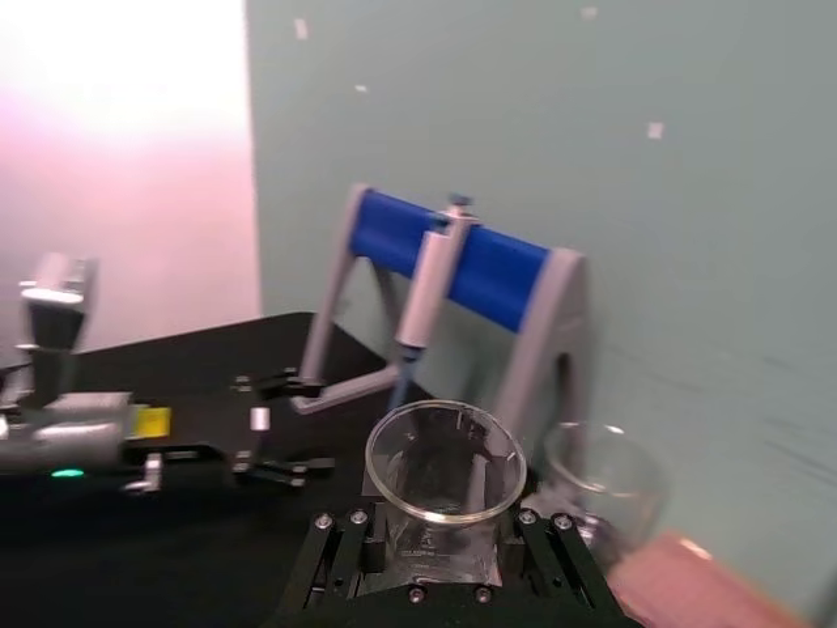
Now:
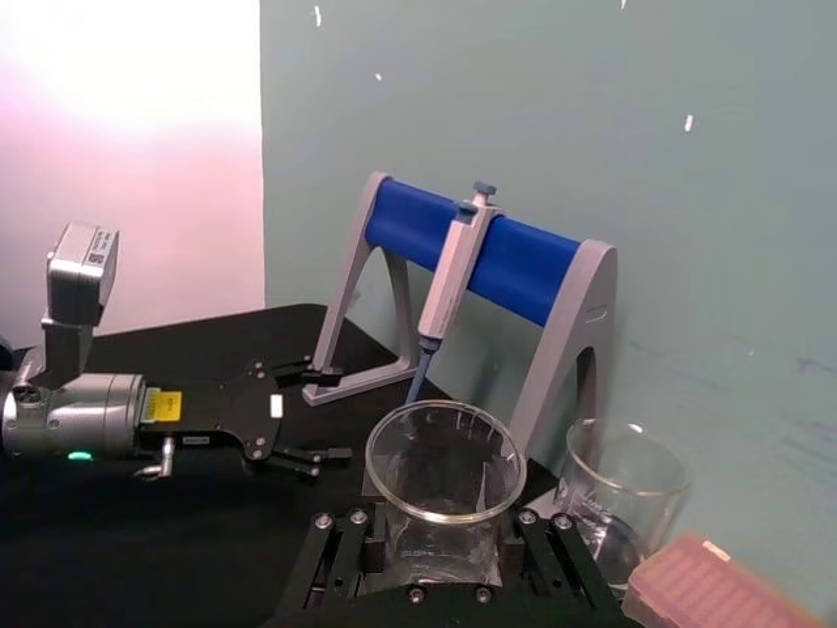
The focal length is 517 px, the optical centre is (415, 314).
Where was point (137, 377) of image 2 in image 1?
[124, 395]
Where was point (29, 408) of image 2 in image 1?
[15, 429]
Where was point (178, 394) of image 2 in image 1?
[166, 410]
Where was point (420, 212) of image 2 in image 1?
[400, 222]
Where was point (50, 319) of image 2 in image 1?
[32, 344]
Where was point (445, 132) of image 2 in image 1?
[425, 142]
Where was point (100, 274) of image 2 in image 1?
[78, 300]
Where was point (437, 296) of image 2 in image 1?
[416, 305]
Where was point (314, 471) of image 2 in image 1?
[295, 482]
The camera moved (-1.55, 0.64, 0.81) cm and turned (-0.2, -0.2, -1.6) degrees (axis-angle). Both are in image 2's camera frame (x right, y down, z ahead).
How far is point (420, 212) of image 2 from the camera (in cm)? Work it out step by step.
In image 1: (400, 222)
Lens distortion: small
Without the rotation = (400, 222) rotated by (0.2, 0.2, 1.6) degrees = (404, 220)
Disparity in x = 404 − 420 = -16 px
Pixels from centre = 404 − 415 = -11 px
Depth = (focal length × move right − pixels from centre × move ahead) / disparity = (517 × (-1.55) − (-11) × 0.81) / (-16) = (-801.35 − (-8.91)) / (-16) = -792.44 / (-16) = 49.5 cm
